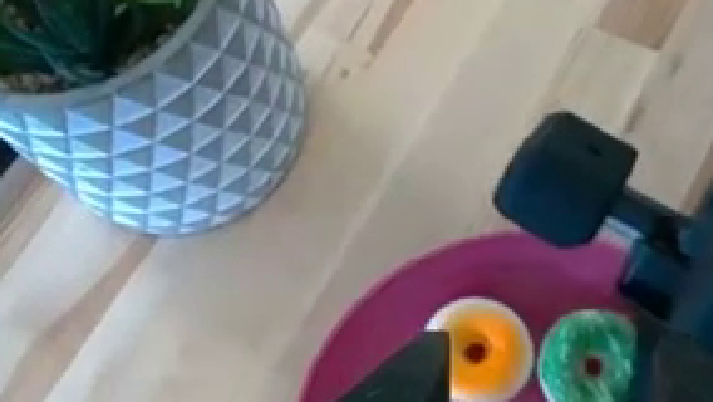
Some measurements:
- the surface at 219,242/the surface at 252,71 farther from lens: The surface at 219,242
- the surface at 294,207 depth estimate: 16.6 in
- the surface at 164,154 distance from lens: 13.9 in
- distance camera to the surface at 267,249: 16.3 in
- the surface at 397,232 distance from viewpoint: 16.0 in
